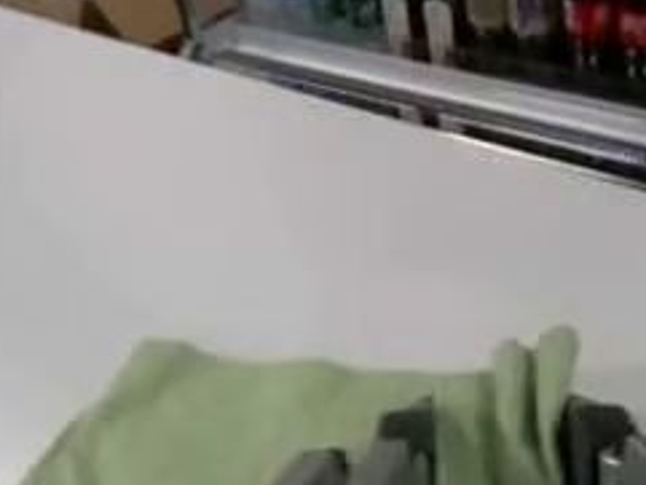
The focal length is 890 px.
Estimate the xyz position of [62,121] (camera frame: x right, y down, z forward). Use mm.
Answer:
(-113, -54, 423)

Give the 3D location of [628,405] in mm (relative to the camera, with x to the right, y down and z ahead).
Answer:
(81, 43, 225)

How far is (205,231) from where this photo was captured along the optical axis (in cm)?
33.1

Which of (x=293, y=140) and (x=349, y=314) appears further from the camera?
(x=293, y=140)

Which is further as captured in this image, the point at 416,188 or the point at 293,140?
the point at 293,140

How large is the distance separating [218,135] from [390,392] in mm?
175

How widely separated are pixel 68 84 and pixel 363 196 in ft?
0.637

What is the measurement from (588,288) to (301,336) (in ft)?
0.291

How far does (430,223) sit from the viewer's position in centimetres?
30.6

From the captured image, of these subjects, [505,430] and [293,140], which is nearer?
[505,430]

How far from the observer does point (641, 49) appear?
3.374 ft

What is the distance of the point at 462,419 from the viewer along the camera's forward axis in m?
0.235

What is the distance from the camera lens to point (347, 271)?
0.970 feet

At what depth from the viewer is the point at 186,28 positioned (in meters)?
1.498

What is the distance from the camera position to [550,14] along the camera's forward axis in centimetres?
109.9

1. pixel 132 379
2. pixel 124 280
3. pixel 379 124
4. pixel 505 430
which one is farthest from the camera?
pixel 379 124

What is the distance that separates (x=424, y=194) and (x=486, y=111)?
0.855 meters

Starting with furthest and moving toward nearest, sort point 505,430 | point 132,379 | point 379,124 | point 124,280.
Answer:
1. point 379,124
2. point 124,280
3. point 132,379
4. point 505,430

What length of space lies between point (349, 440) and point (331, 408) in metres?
0.016

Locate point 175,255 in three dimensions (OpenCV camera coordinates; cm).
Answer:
(-4.9, 0.5, 32.3)

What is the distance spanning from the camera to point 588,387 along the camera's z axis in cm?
23.4

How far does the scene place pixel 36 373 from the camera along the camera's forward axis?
0.951 feet
